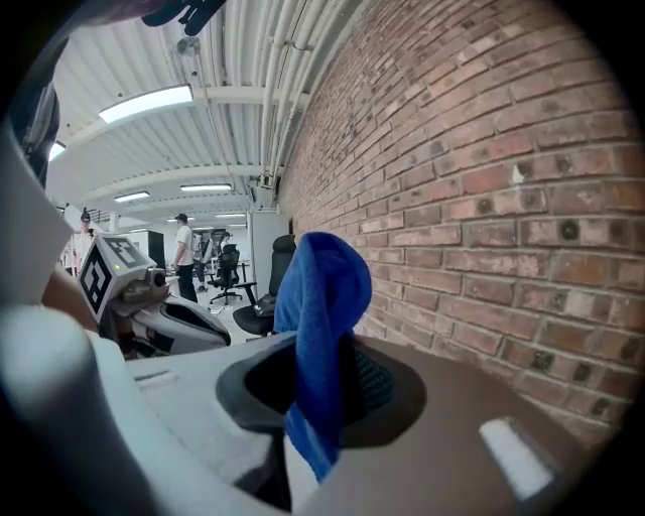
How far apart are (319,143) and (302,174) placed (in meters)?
0.514

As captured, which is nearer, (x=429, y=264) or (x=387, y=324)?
(x=429, y=264)

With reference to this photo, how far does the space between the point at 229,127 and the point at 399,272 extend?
2.956 metres

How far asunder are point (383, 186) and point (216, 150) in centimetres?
329.7

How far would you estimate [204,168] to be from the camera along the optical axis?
2.522m

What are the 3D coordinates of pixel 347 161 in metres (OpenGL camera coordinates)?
(0.118, 0.490, -0.700)

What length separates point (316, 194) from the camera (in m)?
1.131

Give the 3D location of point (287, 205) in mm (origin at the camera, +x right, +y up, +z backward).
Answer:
(-606, 872, -2426)

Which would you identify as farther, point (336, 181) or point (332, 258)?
point (336, 181)

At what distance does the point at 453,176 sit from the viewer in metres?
0.274

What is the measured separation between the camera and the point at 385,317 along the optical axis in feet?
1.751

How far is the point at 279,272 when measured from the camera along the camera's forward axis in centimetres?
151.7

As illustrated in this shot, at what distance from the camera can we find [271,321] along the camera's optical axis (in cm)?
108.9

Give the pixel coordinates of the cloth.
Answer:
(323, 301)

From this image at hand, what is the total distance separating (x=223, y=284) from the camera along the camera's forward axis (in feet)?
8.508

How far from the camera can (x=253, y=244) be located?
1.877 m

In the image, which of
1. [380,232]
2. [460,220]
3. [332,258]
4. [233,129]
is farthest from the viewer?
[233,129]

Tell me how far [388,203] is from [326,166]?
2.133ft
